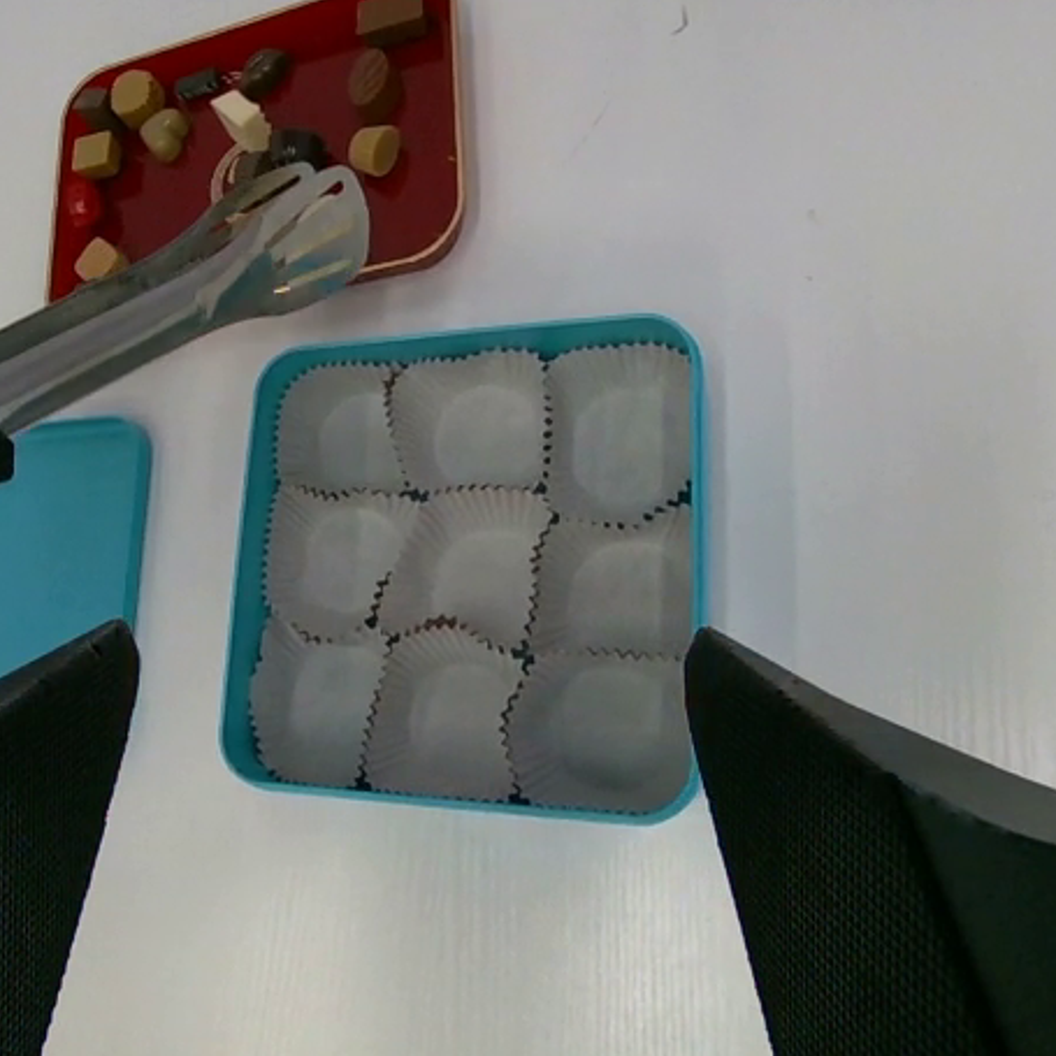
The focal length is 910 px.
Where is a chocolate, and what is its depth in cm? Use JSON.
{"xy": [377, 87], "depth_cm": 44.8}
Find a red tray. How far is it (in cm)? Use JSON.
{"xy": [154, 198], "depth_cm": 50.6}
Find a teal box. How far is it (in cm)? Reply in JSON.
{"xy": [555, 337], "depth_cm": 36.1}
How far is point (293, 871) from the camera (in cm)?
39.5
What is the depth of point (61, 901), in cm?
12.1
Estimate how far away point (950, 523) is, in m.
0.33
